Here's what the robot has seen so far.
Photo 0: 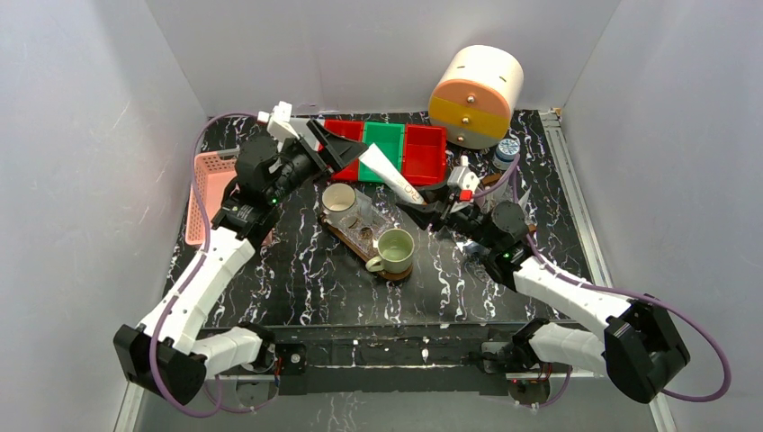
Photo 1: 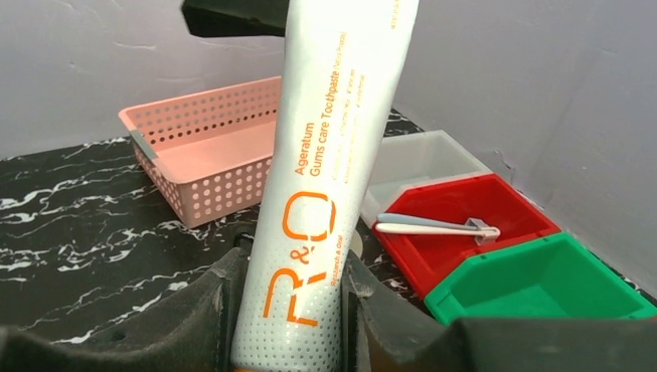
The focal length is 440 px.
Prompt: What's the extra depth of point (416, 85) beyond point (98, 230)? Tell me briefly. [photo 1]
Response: Just about 32.0 cm.

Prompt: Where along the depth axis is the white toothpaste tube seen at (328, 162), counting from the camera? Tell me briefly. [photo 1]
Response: 12.6 cm or so.

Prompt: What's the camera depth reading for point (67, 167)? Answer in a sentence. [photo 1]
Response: I'd say 63.1 cm.

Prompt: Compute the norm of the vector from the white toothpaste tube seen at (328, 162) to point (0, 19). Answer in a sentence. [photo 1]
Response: I get 64.0 cm.

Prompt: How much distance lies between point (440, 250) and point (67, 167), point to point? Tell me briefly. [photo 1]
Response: Roughly 54.7 cm.

